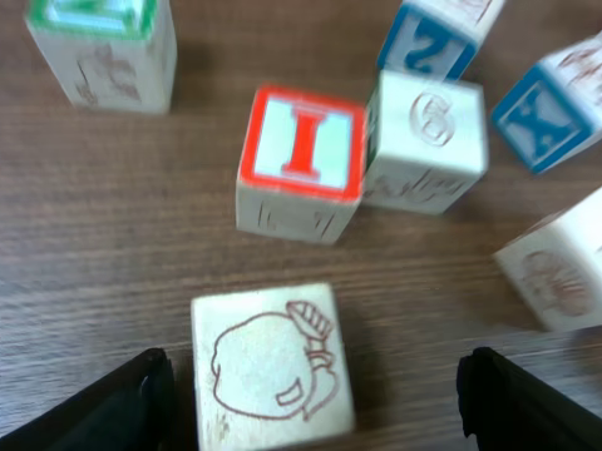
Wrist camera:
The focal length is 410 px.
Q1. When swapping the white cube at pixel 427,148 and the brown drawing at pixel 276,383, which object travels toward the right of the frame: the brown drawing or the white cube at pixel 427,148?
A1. the brown drawing

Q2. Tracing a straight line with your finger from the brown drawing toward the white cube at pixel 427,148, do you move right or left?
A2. right

